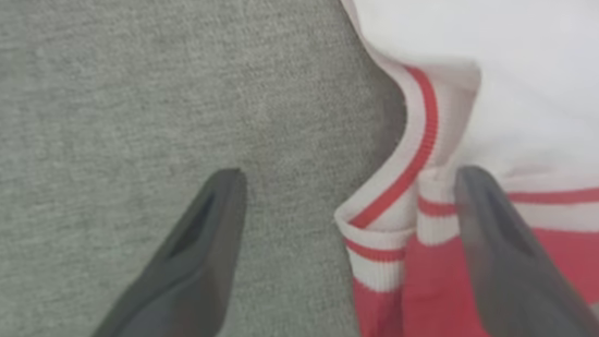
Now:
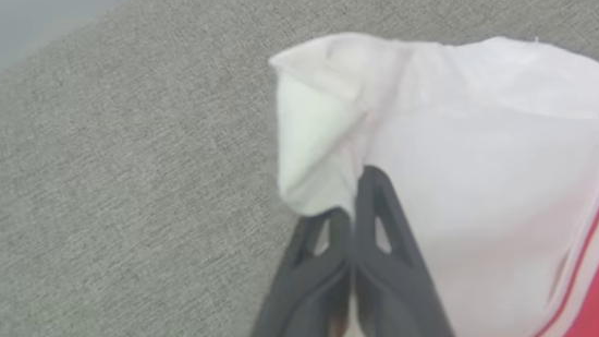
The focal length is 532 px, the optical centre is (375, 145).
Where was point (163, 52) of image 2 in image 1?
out of view
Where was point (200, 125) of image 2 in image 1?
out of view
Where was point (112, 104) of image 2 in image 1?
out of view
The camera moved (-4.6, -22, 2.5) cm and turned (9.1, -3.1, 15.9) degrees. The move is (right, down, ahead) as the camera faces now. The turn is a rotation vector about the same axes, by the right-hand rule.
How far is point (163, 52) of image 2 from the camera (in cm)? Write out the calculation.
Same point in image 1: out of view, so can't triangulate
Depth by eye ≈ 25.0 cm
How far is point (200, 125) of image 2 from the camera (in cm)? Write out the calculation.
Same point in image 1: out of view, so can't triangulate
Depth by eye ≈ 22.8 cm
